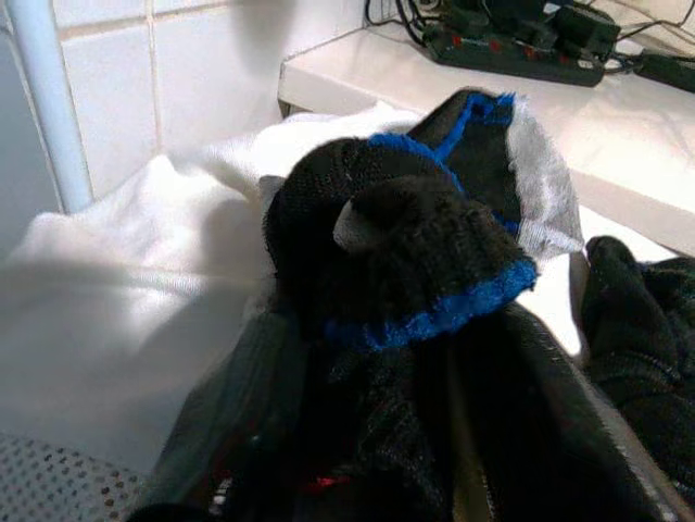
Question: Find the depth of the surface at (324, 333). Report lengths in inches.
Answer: 2.9

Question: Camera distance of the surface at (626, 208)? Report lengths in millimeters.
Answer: 332

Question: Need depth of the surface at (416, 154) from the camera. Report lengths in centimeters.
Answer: 8.7

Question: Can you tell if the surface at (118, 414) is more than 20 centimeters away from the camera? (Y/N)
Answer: N

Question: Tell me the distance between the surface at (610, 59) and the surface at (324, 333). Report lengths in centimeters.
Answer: 71.2

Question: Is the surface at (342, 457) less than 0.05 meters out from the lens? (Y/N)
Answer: N

